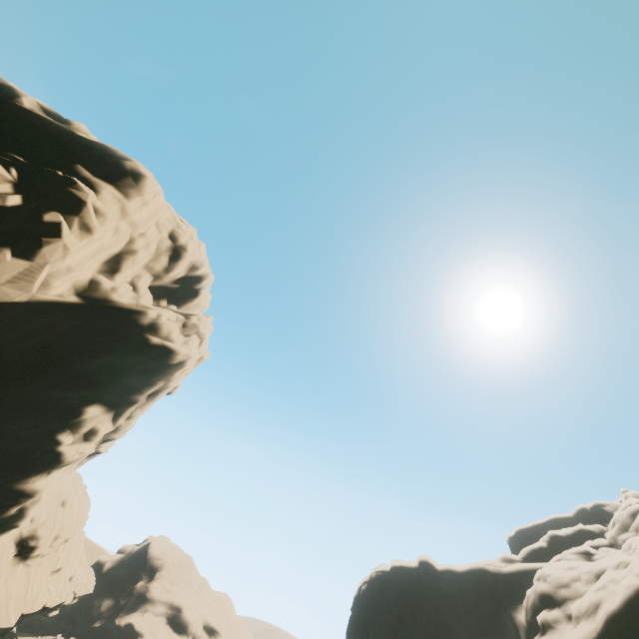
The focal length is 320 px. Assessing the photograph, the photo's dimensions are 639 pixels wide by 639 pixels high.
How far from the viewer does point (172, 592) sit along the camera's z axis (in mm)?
74062

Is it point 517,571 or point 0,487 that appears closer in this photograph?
point 0,487

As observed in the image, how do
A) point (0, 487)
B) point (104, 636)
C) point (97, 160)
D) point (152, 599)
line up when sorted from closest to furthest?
1. point (97, 160)
2. point (0, 487)
3. point (104, 636)
4. point (152, 599)

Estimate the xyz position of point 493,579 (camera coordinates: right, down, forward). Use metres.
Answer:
(18.46, 27.55, 33.84)

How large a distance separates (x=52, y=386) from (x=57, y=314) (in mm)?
6467

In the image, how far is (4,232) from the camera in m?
17.6

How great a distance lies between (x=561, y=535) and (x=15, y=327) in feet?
190

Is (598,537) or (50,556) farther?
(598,537)

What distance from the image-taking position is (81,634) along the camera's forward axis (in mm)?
65125

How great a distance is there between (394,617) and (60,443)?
41895 millimetres

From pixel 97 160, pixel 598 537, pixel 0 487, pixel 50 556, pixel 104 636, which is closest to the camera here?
pixel 97 160

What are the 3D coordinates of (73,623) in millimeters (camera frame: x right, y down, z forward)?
(-51804, 63993, 67250)

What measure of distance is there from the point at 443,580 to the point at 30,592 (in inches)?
1683

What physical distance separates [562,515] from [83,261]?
65.6 meters

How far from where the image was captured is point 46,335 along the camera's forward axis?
2381cm

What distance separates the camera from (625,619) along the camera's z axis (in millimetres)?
20797

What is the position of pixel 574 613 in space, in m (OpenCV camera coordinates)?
(19.11, 22.03, 23.94)

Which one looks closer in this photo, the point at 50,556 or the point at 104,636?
the point at 50,556

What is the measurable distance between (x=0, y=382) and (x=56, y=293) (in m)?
7.97

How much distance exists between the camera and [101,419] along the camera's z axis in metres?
30.4

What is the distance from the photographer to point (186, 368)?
3422cm

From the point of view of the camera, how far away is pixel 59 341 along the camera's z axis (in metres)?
24.4

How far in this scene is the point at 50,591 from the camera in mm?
31781
